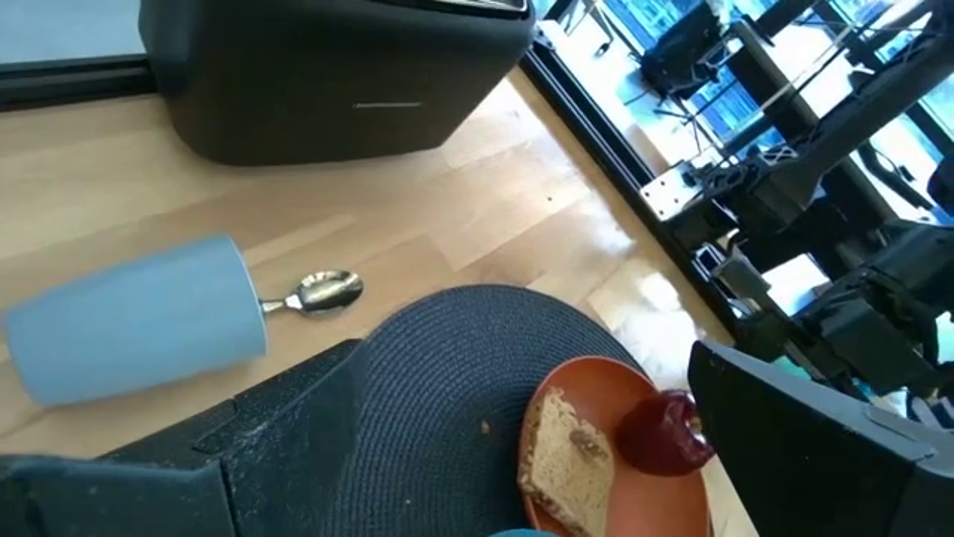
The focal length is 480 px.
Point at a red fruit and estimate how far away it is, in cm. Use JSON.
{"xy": [664, 446], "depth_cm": 38.8}
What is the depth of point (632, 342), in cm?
52.0
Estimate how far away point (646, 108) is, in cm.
285.5
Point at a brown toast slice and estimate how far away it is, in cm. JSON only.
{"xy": [568, 457], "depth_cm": 37.0}
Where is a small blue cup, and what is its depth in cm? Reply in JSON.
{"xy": [154, 321], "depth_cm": 23.7}
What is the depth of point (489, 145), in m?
0.546
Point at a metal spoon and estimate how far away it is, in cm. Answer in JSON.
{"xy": [325, 291], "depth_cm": 34.6}
